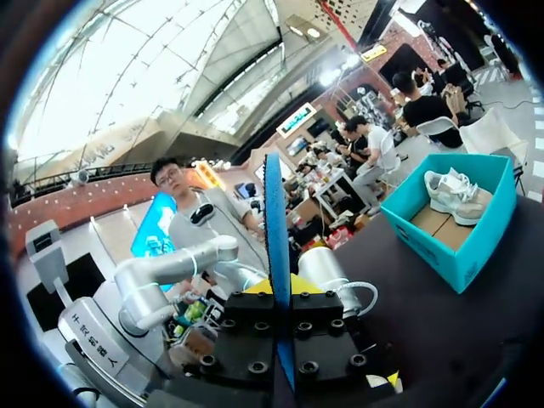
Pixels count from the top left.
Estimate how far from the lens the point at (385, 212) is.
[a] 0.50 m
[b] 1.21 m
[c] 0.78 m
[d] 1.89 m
[a] 0.50 m
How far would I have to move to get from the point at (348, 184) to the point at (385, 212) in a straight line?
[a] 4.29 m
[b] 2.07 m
[b] 2.07 m
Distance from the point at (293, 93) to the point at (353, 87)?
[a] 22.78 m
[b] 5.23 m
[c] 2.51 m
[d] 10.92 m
[c] 2.51 m
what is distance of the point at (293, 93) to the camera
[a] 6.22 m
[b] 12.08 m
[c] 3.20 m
[a] 6.22 m
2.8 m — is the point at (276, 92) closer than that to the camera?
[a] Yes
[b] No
[b] No
